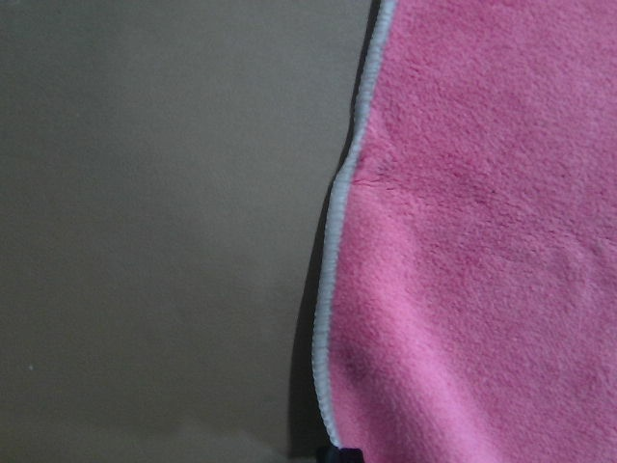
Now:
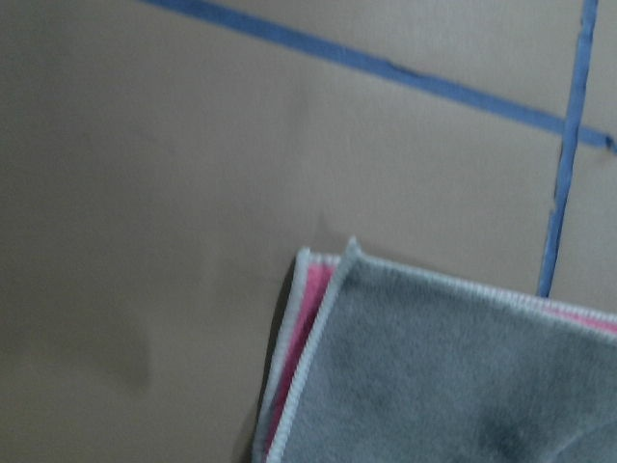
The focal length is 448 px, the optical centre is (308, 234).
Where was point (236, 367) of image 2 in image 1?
[305, 148]
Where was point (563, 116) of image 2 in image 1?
out of view
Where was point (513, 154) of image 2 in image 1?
out of view
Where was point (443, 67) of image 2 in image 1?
out of view
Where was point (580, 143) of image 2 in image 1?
out of view
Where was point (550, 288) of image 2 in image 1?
out of view
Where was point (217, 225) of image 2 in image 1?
out of view
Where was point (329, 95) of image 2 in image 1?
out of view
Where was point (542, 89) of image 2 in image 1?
out of view
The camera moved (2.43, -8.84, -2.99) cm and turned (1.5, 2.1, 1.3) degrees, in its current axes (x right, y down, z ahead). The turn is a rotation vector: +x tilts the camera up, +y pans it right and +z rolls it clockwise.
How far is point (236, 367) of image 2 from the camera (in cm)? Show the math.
In image 1: (305, 148)
Lens distortion: small
Without the rotation = (305, 148) rotated by (-1.5, -2.1, -1.3) degrees = (287, 160)
Shift in y = 160 - 367 = -207 px
Pixels from centre = 160 - 234 = -74 px
Depth = (focal length * move down - pixels from centre * move ahead) / shift = (448 * (-8.84) - (-74) * (-2.99)) / (-207) = (-3960.32 - 221.26) / (-207) = -4181.58 / (-207) = 20.2 cm
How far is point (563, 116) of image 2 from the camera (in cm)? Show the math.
In image 1: out of view, so can't triangulate
Estimated depth: about 24.6 cm
